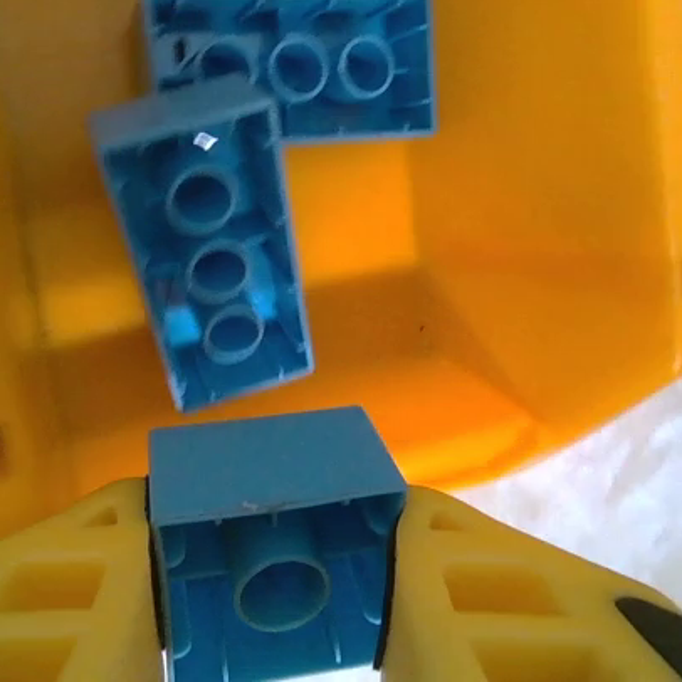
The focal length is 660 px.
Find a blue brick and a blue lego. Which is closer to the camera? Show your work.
Blue brick: at (343, 61), depth: about 14.4 cm
Blue lego: at (272, 513), depth: about 8.3 cm
Comparison: 8.3 < 14.4
Closer to the camera: blue lego
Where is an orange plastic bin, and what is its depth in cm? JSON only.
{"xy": [504, 269], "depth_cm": 15.0}
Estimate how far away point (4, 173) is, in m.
0.133
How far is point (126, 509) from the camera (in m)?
0.083
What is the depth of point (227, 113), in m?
0.116
